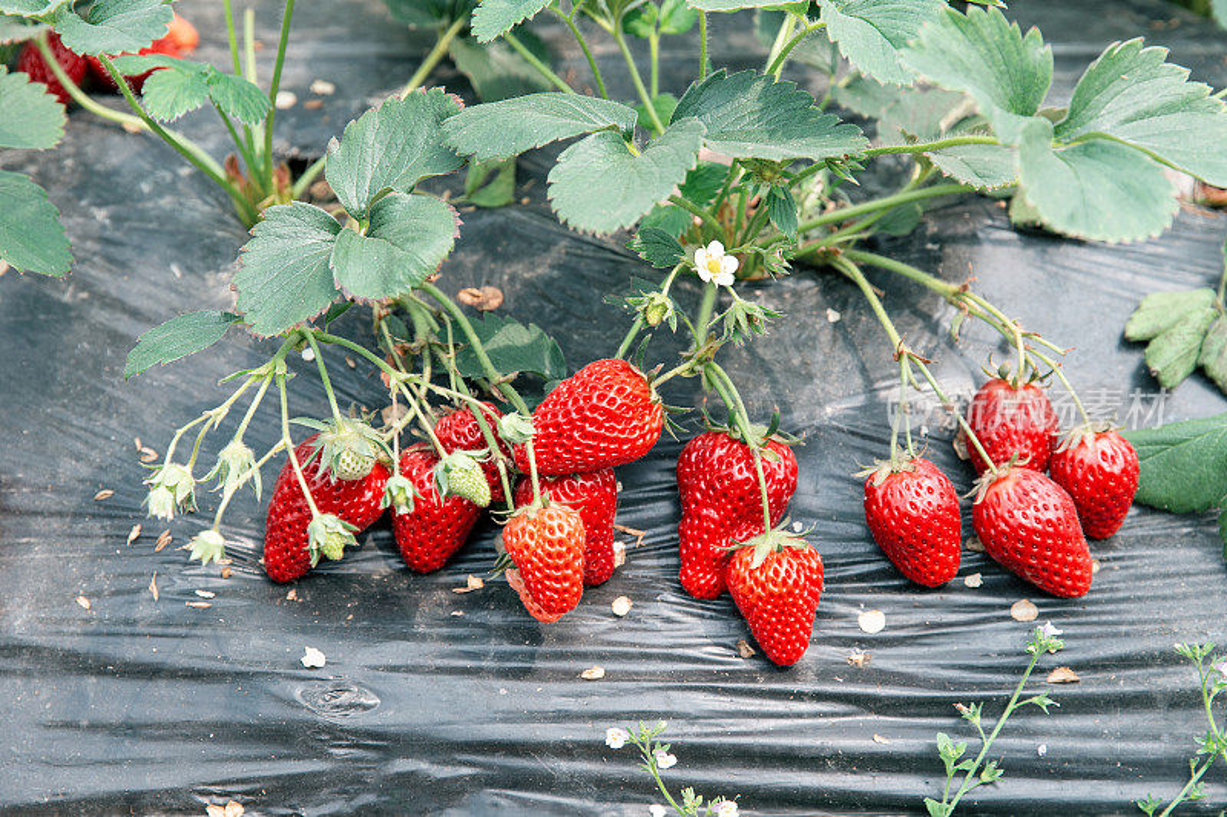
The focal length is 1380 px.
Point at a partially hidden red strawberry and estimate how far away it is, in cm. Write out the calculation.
Position in the image: (726, 503)
Edge pixels: (686, 590), (769, 440)
Size in the image = √((769 - 686)² + (590 - 440)²) = 171 px
Real size ≈ 5.3 cm
Depth = focal length × real size / size in the image = 1380 × 5.3 / 171 = 42.8 cm
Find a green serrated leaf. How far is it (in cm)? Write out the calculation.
Position in the image: (766, 120)
Edge pixels: (681, 98), (867, 146)
Size in the image = √((867 - 681)² + (146 - 98)²) = 192 px
Real size ≈ 5.5 cm
Depth = focal length × real size / size in the image = 1380 × 5.5 / 192 = 39.5 cm
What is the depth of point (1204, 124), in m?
0.36
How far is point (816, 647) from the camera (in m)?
0.43
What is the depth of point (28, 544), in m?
0.44
